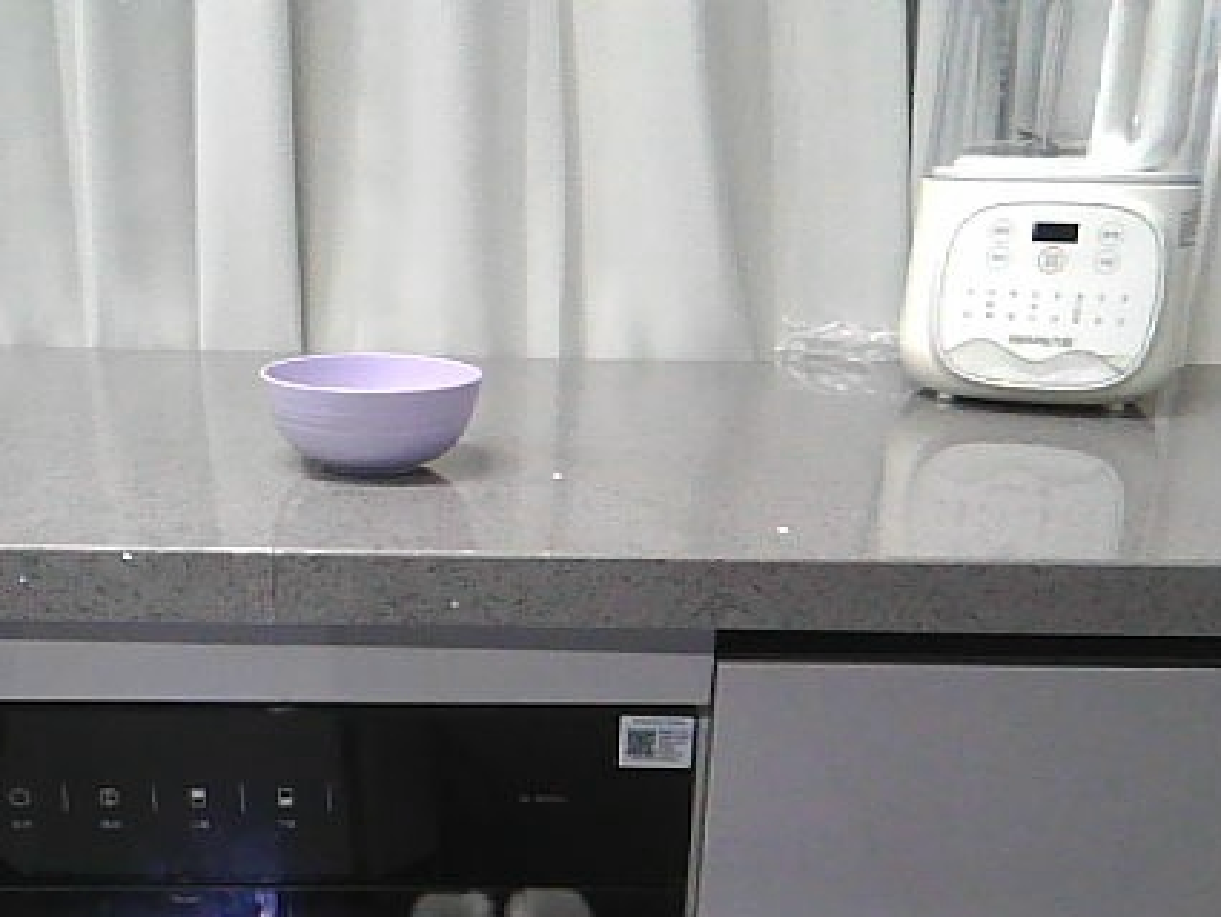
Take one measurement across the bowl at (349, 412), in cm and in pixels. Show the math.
Real size ≈ 11.5 cm
Edge pixels: (273, 412), (471, 412)
Size in pixels = 471 - 273 = 198 px
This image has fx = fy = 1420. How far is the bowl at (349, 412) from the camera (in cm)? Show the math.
Distance from the camera = focal length × real size / size in pixels = 1420 × 11.5 / 198 = 82.5 cm
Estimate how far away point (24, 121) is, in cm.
124.1
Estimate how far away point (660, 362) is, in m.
1.29
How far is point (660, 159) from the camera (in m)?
1.25
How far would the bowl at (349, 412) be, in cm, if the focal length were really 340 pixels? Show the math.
Distance from the camera = focal length × real size / size in pixels = 340 × 11.5 / 198 = 19.7 cm
